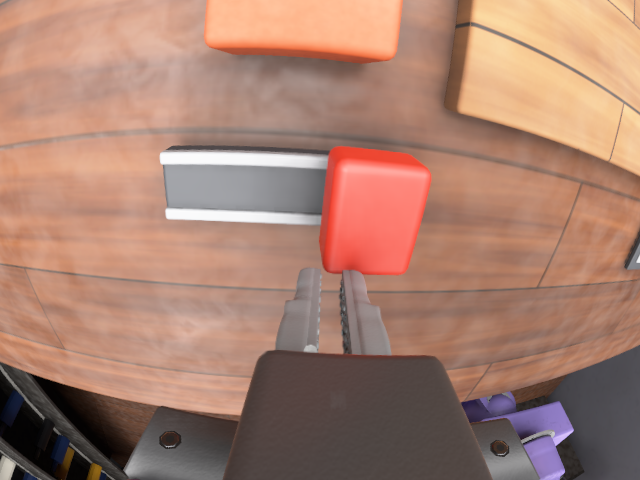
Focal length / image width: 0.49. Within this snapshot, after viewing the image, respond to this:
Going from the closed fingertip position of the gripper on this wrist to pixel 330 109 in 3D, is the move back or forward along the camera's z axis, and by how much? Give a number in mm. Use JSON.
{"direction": "forward", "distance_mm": 21}

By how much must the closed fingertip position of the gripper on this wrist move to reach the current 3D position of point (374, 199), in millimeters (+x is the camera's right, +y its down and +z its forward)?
(20, -43, -21)

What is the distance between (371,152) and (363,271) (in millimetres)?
64

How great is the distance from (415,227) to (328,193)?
4.8 cm

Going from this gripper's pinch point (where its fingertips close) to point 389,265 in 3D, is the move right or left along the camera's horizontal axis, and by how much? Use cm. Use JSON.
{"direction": "right", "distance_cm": 3.2}

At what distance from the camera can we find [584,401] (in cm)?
189.1

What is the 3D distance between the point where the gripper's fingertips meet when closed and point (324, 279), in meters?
0.090

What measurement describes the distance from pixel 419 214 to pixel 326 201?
49mm

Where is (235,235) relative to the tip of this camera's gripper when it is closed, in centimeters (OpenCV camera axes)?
(-6.9, -2.7, 6.2)

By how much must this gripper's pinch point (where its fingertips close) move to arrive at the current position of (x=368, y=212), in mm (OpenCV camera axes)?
(18, -37, -18)

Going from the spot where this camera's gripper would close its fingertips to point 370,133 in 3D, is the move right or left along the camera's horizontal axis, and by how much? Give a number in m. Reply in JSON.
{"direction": "right", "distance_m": 0.028}

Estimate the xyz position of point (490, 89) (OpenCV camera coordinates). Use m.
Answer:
(0.109, -0.096, 0.162)

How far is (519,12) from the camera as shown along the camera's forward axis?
0.134 meters

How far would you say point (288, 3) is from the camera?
0.107m

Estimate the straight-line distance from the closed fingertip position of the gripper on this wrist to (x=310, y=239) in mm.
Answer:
74

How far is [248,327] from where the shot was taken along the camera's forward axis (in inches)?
10.96

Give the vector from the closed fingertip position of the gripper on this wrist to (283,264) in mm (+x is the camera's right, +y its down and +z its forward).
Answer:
(-35, -4, 79)

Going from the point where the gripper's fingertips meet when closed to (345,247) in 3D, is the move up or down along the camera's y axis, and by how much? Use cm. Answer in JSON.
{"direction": "up", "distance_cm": 1.9}

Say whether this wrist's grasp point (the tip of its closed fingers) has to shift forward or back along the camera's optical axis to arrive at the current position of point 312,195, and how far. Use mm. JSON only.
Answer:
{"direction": "forward", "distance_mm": 22}

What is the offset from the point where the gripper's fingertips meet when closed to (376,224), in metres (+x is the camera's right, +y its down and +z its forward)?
(0.022, -0.031, -0.014)
